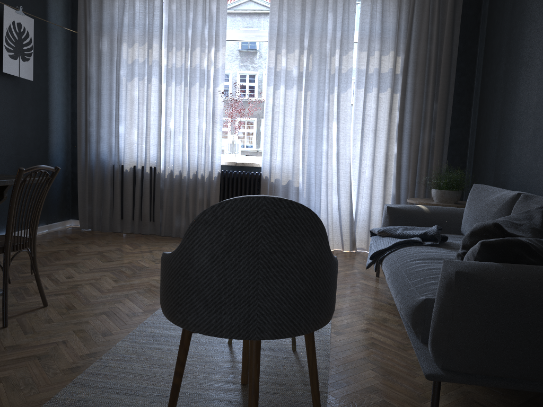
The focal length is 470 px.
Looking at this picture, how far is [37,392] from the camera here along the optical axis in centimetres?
177

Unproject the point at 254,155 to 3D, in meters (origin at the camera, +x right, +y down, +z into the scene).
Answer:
(-0.19, -0.62, 5.25)

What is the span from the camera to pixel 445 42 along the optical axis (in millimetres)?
4436

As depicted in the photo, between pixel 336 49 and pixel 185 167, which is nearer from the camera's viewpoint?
pixel 336 49

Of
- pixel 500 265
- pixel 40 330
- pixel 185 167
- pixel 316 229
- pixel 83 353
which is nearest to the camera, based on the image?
pixel 316 229

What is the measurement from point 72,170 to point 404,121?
144 inches

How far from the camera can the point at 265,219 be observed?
53.8 inches

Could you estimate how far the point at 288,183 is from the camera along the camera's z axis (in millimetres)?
4833

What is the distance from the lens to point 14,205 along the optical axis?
2.34 m

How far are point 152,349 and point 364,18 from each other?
3742 mm

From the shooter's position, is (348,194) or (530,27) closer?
(530,27)

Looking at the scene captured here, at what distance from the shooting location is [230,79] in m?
5.19

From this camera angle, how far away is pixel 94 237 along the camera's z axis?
15.8ft

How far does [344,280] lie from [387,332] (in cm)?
105

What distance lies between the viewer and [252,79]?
516cm

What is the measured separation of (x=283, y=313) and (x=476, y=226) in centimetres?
98

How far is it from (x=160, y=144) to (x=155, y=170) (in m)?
0.29

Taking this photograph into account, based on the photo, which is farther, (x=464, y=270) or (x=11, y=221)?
(x=11, y=221)

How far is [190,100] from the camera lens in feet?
15.9

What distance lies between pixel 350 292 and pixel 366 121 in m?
1.99

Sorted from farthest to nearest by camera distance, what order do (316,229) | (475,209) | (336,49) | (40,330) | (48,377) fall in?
1. (336,49)
2. (475,209)
3. (40,330)
4. (48,377)
5. (316,229)

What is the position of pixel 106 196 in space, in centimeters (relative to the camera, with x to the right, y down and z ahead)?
(-180, -16, 512)

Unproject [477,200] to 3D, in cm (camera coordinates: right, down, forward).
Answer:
(136, -7, 311)
